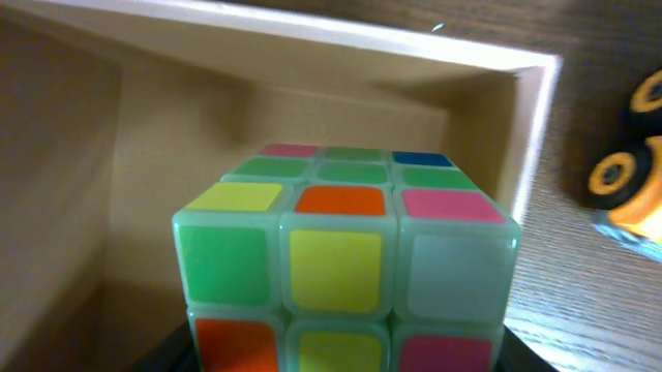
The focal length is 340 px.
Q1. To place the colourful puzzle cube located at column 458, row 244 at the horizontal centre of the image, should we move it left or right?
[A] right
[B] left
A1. [B]

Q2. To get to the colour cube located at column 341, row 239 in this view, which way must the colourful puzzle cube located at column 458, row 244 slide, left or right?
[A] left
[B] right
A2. [A]

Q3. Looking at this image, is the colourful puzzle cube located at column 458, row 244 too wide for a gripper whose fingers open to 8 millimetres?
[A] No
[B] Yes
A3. [B]

